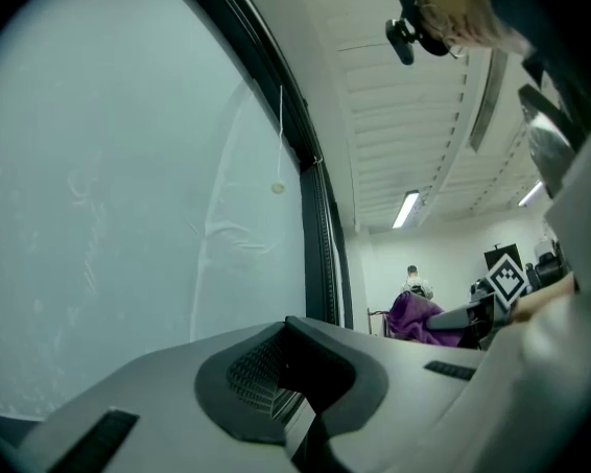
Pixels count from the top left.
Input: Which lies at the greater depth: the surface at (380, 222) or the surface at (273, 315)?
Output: the surface at (380, 222)
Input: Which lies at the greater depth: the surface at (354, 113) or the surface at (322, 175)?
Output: the surface at (354, 113)
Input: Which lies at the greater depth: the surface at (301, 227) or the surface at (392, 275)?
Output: the surface at (392, 275)
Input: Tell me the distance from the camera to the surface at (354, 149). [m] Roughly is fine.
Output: 1.9 meters
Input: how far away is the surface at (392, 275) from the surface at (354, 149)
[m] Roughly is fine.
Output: 2.9 meters
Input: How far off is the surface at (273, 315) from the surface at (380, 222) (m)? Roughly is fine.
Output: 4.2 meters
